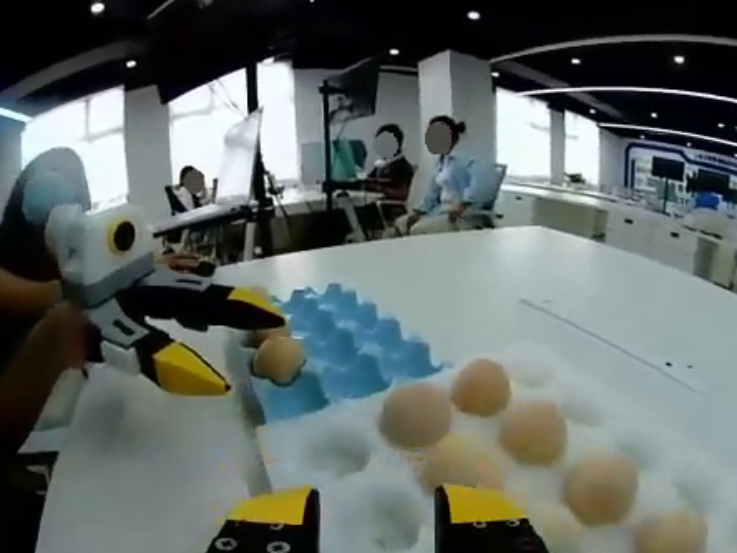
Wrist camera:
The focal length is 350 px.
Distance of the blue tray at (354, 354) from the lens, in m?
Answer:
0.285 m
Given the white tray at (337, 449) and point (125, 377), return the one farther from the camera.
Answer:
point (125, 377)
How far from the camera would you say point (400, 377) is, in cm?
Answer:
24.2 cm
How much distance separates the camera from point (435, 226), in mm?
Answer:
2111 mm
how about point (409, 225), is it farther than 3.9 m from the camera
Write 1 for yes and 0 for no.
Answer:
0
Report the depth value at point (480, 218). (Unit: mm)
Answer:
2153 mm
